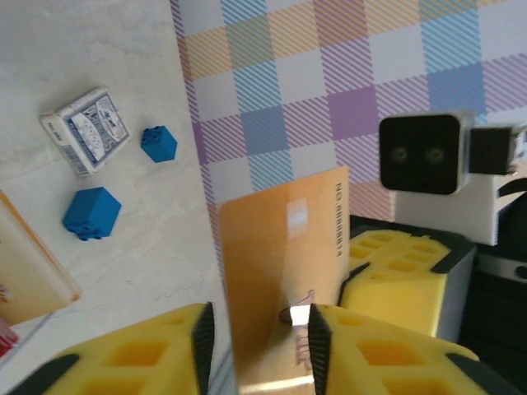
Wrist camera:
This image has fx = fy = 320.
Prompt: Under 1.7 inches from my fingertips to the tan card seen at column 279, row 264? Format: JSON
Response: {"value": true}

